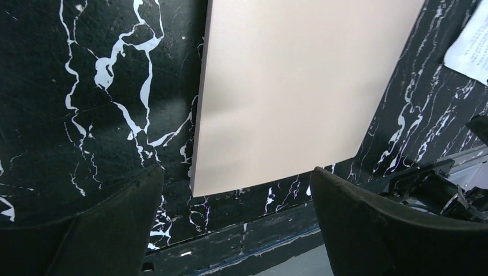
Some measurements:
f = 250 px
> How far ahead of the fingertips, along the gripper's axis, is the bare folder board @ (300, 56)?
I'd say 11.7 cm.
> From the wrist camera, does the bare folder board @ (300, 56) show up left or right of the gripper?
Right for the bare folder board @ (300, 56).
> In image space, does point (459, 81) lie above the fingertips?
Yes.
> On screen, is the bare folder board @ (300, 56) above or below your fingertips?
In the photo, the bare folder board @ (300, 56) is above the fingertips.
